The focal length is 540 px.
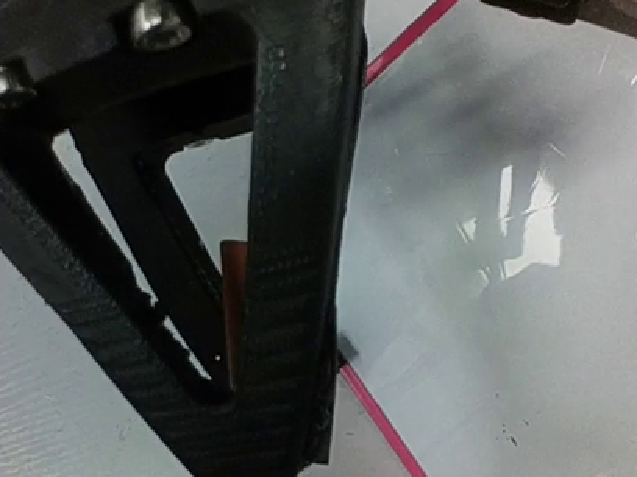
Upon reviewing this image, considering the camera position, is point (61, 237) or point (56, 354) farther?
point (56, 354)

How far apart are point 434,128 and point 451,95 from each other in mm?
14

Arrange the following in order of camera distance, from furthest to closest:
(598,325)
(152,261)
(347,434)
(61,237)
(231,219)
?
(231,219) > (347,434) > (598,325) > (152,261) > (61,237)

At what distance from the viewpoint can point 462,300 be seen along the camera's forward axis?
0.650ft

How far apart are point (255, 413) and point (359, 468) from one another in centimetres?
18.6

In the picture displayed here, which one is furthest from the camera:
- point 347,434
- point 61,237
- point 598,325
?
point 347,434

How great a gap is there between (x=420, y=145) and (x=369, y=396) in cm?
10.5

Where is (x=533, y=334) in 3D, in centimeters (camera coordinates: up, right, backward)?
(-3.4, 8.0, -18.7)

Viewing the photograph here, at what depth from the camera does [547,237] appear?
0.595 ft

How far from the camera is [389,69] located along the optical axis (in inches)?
7.95

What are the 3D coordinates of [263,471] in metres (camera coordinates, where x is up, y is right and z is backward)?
(-0.033, -0.007, -0.070)

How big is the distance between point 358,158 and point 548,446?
13.7cm

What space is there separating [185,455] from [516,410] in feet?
0.520

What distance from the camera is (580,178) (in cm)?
17.4

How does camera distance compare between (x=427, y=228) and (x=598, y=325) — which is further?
(x=427, y=228)

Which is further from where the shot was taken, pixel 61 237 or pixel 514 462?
pixel 514 462

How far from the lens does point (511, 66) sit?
18.0 centimetres

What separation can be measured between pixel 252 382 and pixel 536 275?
5.79 inches

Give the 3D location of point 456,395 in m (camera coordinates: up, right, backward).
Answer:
(-0.061, 0.056, -0.202)

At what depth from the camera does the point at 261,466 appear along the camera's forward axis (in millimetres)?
70

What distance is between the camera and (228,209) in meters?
0.276

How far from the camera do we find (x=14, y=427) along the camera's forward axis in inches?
7.74

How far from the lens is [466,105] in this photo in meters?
0.190
